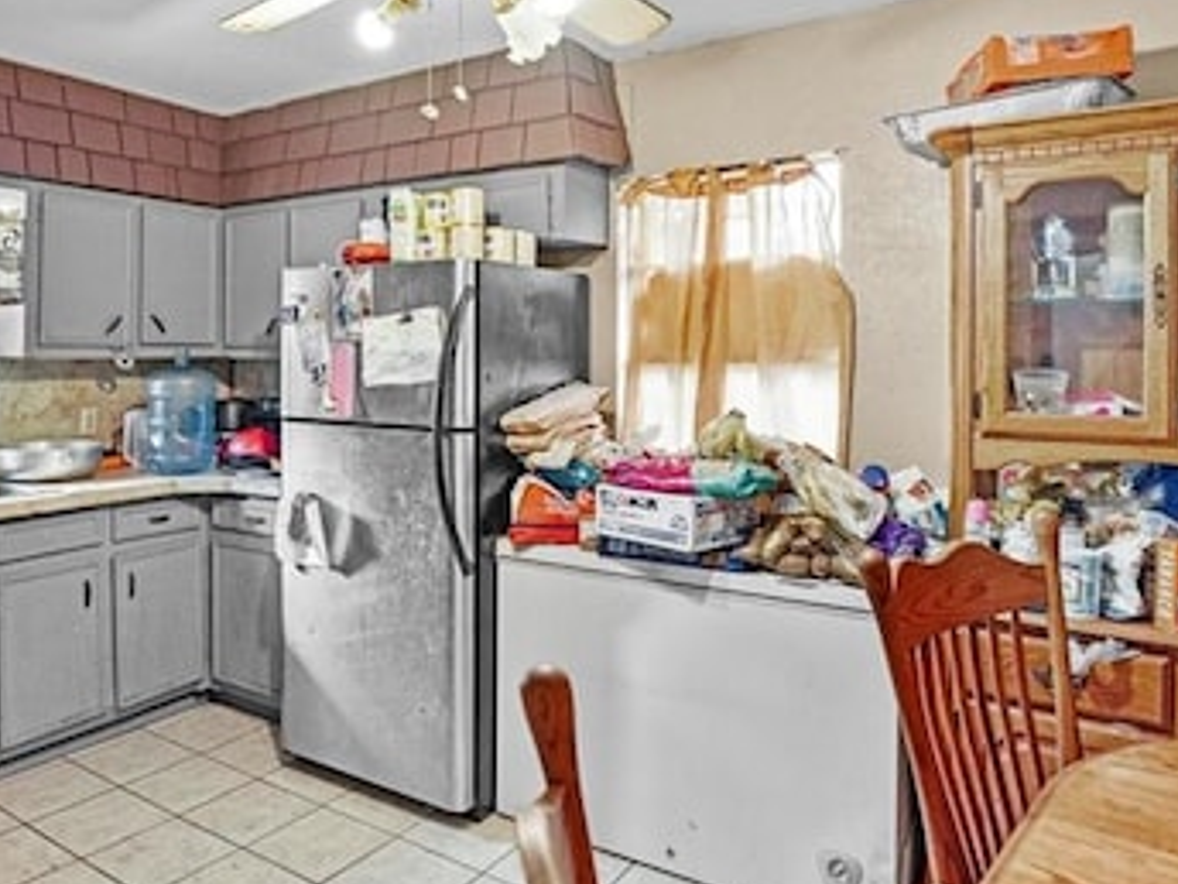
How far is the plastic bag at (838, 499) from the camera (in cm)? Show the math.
Edge pixels: (774, 448), (881, 526)
Real size ~ 35.9 cm
Size in the image = sqrt((881 - 774)**2 + (526 - 448)**2) = 132 px
Focal length ~ 950 px
Distance from the camera = focal length * real size / size in the image = 950 * 35.9 / 132 = 258.4 cm
